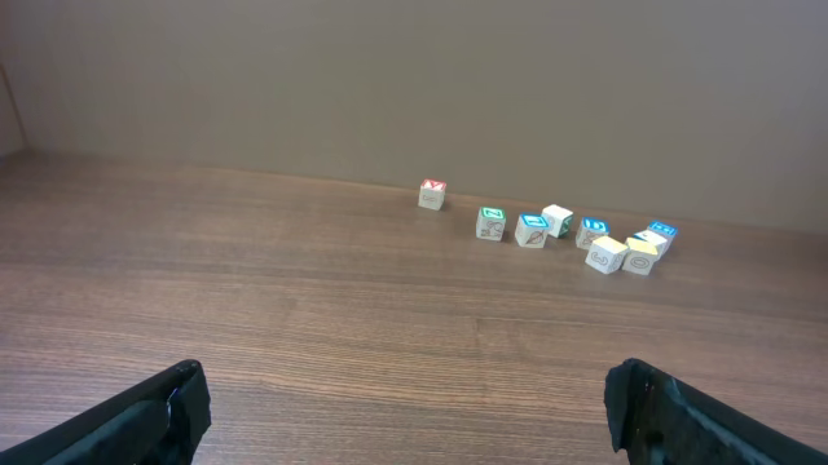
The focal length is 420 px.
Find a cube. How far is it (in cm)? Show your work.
Position in the image: (608, 251)
Endpoints: (590, 247), (622, 262)
Size in the image = √((622 - 590)² + (262 - 247)²) = 35 px
Real size ≈ 3.9 cm
Depth = focal length · real size / size in the image = 420 · 3.9 / 35 = 46.8 cm
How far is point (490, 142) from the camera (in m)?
0.60
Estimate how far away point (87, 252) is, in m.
0.40
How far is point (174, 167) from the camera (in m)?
0.60
